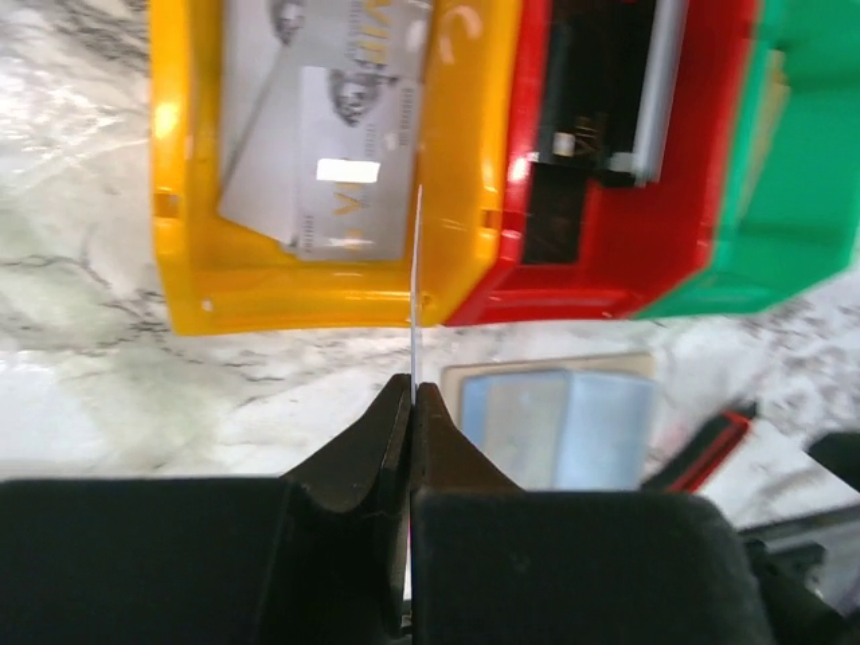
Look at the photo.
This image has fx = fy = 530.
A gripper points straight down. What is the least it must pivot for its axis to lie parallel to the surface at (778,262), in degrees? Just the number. 4
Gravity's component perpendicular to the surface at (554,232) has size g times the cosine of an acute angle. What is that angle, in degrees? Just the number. 2
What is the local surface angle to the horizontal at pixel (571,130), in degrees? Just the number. 2
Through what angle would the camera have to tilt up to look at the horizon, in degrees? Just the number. 63
